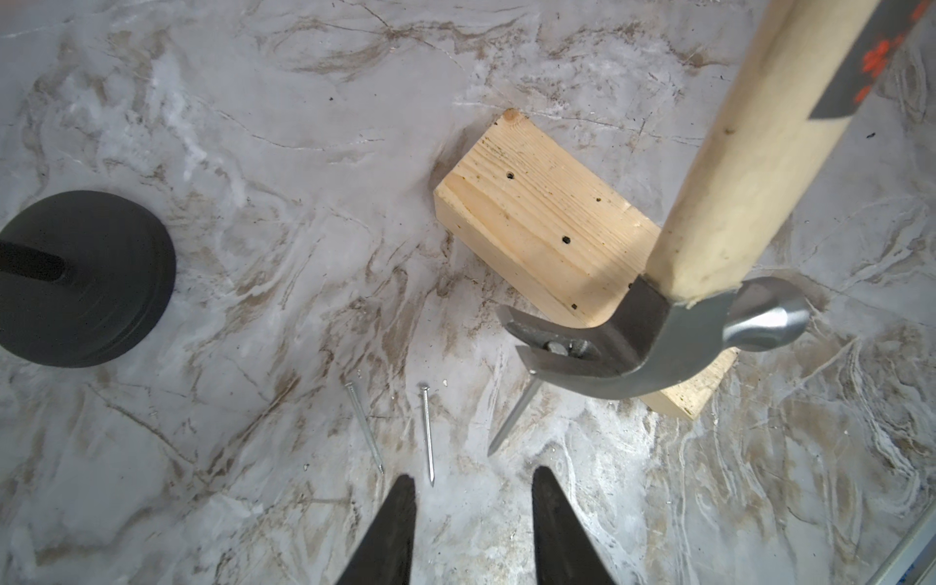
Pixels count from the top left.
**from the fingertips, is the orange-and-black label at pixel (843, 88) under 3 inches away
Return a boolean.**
false

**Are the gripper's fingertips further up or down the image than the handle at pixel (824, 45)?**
down

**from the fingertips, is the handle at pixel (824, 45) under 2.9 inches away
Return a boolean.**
false

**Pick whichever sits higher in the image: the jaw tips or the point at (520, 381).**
the point at (520, 381)

